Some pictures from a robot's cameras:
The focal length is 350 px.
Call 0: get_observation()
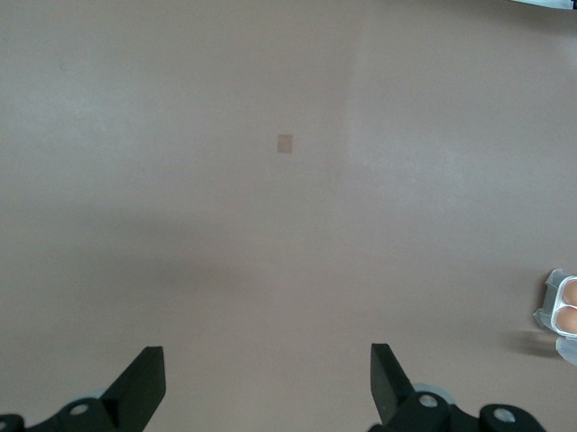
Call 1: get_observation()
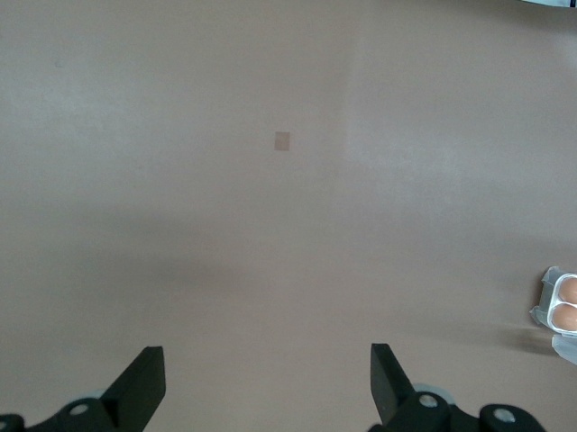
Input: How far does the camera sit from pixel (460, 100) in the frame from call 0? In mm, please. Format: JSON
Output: {"value_mm": 558}
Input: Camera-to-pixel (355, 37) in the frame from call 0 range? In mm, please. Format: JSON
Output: {"value_mm": 547}
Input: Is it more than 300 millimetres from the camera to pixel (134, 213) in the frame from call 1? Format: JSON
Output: {"value": true}
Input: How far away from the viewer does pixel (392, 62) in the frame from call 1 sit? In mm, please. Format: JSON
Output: {"value_mm": 550}
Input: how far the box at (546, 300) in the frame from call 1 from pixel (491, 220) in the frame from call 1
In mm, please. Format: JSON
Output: {"value_mm": 161}
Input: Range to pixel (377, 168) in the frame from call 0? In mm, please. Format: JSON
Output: {"value_mm": 567}
